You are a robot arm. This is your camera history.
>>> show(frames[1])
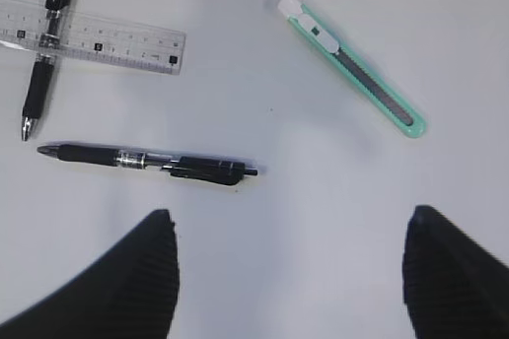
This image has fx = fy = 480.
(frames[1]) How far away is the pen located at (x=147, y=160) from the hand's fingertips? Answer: ~0.220 m
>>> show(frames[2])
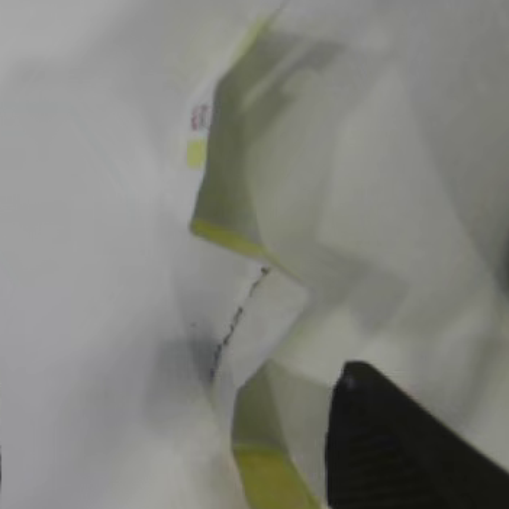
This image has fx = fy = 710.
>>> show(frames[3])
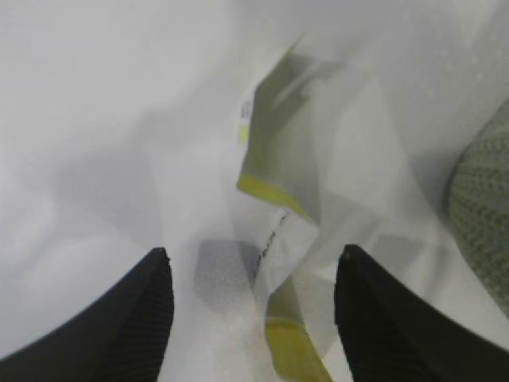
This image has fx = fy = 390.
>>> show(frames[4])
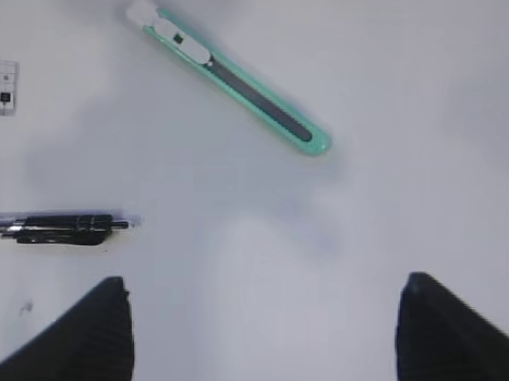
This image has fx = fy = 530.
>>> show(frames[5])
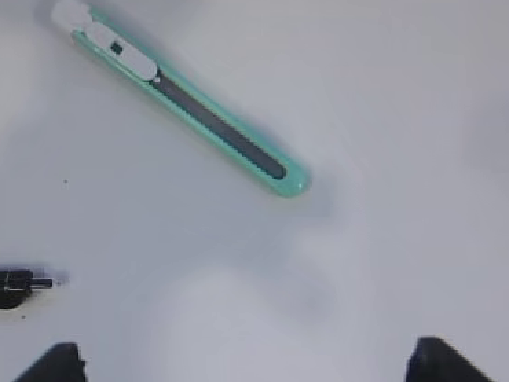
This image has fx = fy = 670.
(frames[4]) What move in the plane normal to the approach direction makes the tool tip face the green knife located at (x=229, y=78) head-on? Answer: 0.014 m left; 0.004 m up
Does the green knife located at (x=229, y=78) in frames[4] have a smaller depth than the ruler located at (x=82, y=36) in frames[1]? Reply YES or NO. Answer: YES
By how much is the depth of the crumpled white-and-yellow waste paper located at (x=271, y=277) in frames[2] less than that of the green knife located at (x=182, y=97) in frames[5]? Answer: 0.123 m
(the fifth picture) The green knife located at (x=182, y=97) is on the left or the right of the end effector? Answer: left
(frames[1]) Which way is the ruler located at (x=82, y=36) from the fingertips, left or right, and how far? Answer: 0.136 m left
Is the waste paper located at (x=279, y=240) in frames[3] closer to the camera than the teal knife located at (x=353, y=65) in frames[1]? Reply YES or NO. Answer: YES
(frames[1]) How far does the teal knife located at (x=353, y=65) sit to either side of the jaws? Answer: 0.047 m right
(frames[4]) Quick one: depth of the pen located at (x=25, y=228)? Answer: ~0.277 m
